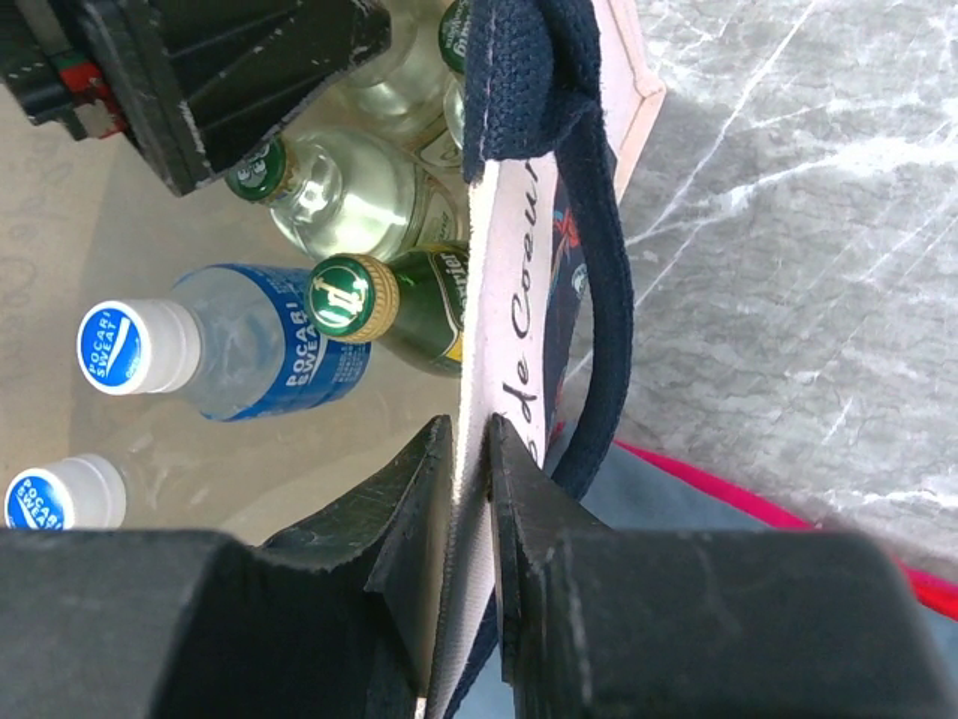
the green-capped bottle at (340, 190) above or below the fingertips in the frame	above
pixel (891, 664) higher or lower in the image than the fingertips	lower
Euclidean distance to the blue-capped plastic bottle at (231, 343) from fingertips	10.6 cm
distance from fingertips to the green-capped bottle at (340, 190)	13.3 cm
